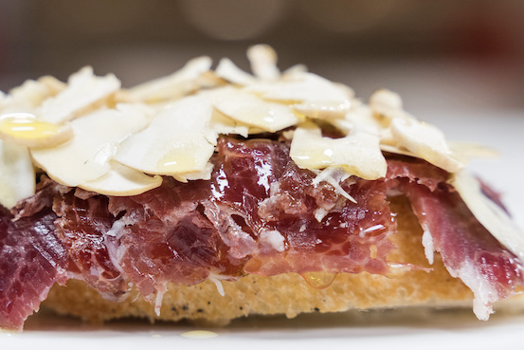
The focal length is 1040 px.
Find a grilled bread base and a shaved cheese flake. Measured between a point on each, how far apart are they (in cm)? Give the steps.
Grilled bread base: at (286, 288), depth ≈ 20.3 cm
Shaved cheese flake: at (95, 149), depth ≈ 20.0 cm
Offset in the image plane ≈ 4.6 cm
Depth offset = 20.3 - 20.0 = 0.3 cm
Total distance = √(offset in the image plane² + depth offset²) = √(4.6² + 0.3²) = 4.6 cm
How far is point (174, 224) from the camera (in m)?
0.194
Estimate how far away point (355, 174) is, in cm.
19.3
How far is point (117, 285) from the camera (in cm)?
19.7
